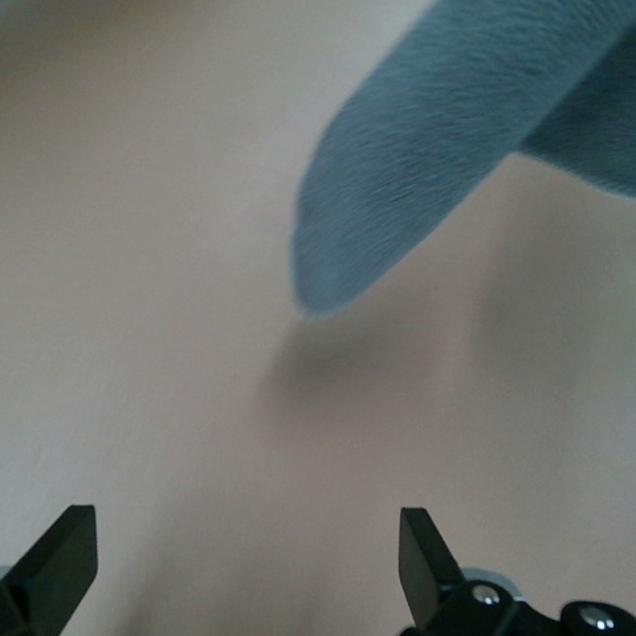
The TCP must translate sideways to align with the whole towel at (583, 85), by 12.8 cm to the right.
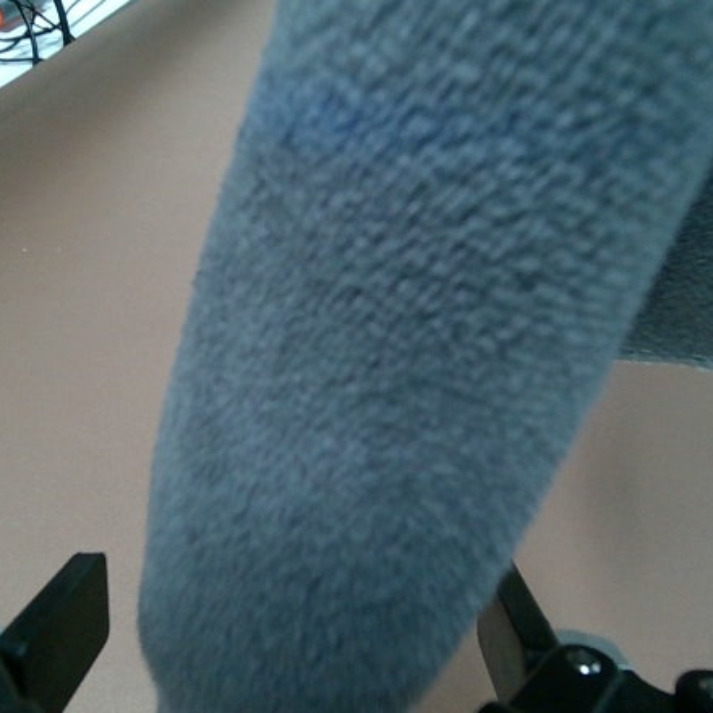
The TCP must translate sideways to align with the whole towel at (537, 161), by 3.9 cm to the right.
